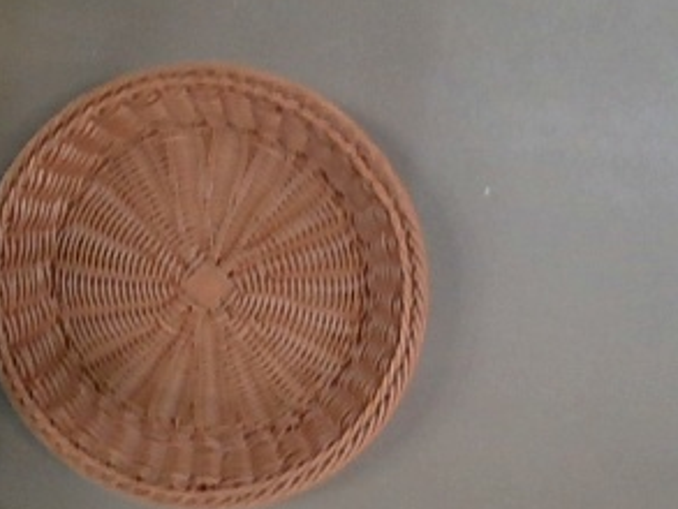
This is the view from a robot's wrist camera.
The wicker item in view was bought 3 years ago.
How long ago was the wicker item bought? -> 3 years ago
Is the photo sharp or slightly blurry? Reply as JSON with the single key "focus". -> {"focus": "slightly blurry"}
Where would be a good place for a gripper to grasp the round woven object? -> By its raised rim
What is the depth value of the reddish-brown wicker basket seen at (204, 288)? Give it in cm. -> 61.4 centimetres.
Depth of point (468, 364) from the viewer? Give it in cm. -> 63.6 centimetres.
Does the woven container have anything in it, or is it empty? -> The woven container is empty.
